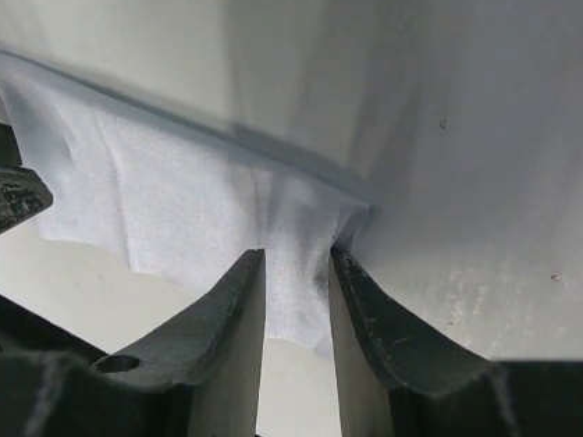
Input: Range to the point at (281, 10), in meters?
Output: ~0.120 m
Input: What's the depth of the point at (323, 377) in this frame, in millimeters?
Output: ~190 mm
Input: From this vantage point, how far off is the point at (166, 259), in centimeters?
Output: ~19.8 cm
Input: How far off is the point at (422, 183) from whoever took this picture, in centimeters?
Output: ~12.6 cm
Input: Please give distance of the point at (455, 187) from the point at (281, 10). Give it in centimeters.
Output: ~5.6 cm
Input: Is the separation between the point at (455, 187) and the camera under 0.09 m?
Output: No
